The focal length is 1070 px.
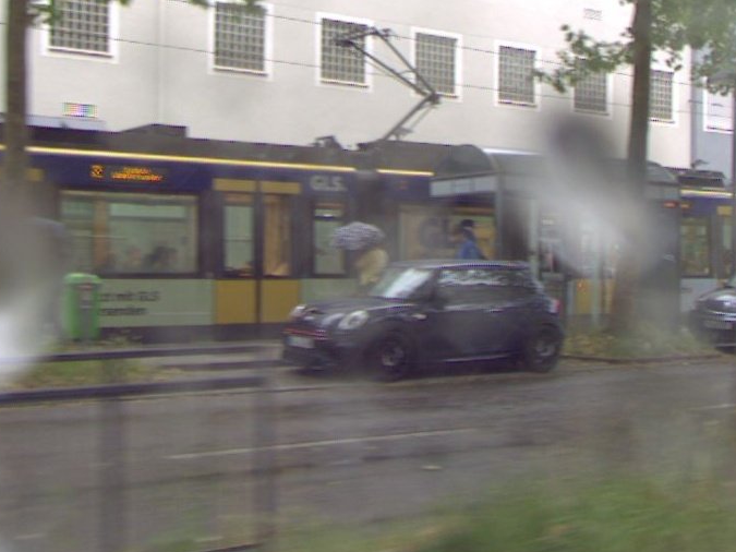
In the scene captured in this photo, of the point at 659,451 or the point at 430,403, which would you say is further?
the point at 430,403

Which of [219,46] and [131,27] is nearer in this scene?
[131,27]

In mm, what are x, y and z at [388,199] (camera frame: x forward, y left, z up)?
(17998, -331, 1243)

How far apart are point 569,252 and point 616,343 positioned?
7.92ft

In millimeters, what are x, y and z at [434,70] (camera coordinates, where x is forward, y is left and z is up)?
(29001, -1745, 5302)

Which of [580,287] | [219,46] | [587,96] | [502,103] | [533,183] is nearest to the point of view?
[533,183]

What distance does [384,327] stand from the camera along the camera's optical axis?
12.8 metres

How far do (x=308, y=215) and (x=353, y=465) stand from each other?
3.79 meters

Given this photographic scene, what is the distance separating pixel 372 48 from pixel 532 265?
36.9 ft

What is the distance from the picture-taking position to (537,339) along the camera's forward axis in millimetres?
14237

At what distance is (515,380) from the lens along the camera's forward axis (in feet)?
41.7

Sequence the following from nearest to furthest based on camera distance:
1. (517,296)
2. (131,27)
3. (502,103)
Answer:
(517,296) < (131,27) < (502,103)

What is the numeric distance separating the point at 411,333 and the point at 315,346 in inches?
47.5

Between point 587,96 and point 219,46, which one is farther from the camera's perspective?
point 587,96

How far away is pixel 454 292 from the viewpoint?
13489mm

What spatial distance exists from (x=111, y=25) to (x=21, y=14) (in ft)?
42.7

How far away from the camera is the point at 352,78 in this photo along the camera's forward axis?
27.2 metres

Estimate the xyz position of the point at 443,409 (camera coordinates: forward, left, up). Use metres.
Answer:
(10.20, -0.69, -1.21)

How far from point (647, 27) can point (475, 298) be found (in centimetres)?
805

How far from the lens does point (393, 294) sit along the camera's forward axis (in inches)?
516

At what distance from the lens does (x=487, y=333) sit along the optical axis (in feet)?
45.3

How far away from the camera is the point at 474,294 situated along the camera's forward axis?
45.0ft

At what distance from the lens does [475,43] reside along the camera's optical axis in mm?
29737
